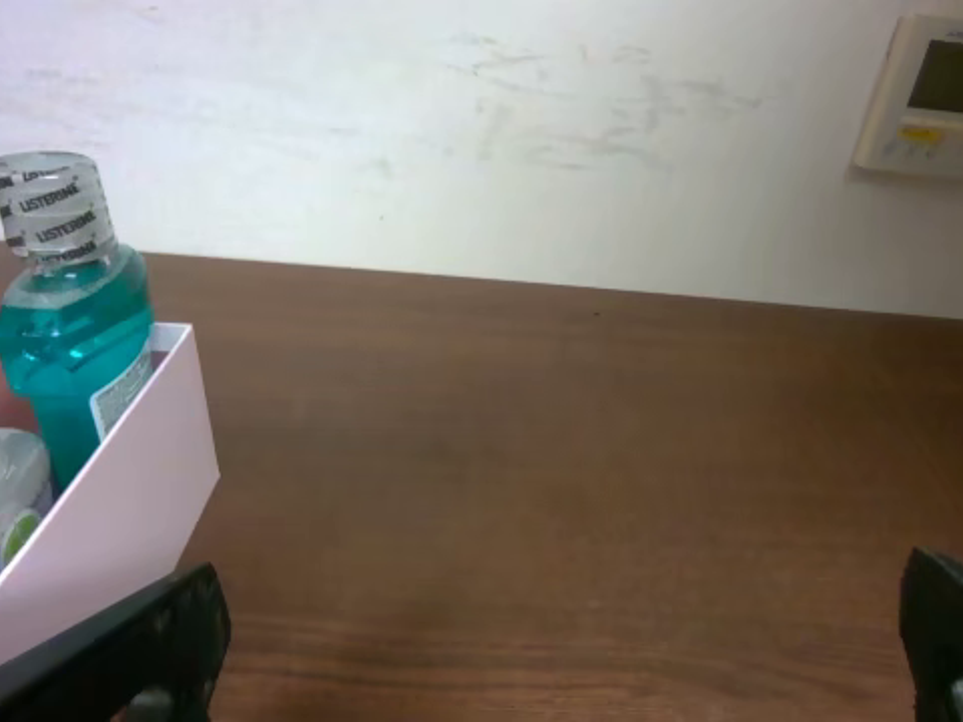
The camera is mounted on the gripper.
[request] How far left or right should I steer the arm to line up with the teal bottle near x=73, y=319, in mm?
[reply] Maybe 168 mm to the left.
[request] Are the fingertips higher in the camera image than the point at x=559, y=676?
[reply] Yes.
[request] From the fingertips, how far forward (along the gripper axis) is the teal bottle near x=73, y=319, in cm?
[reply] Around 14.4 cm to go.
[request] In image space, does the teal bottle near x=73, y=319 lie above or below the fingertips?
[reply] The teal bottle near x=73, y=319 appears above the fingertips in the picture.
